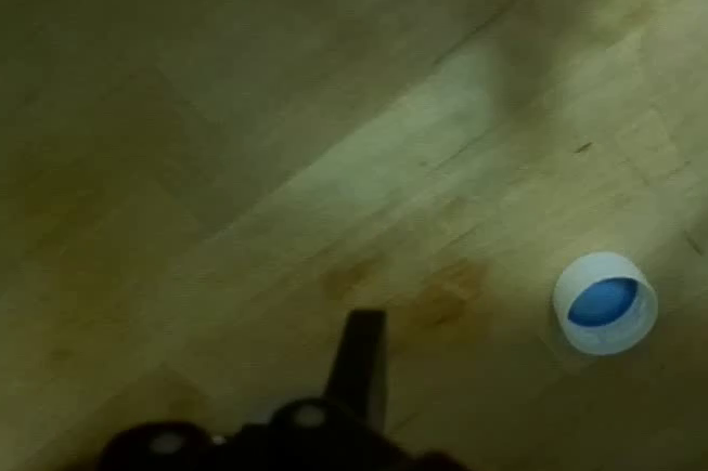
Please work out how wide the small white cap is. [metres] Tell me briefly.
Best guess: 0.032 m.
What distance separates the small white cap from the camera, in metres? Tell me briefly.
I'd say 0.247 m.
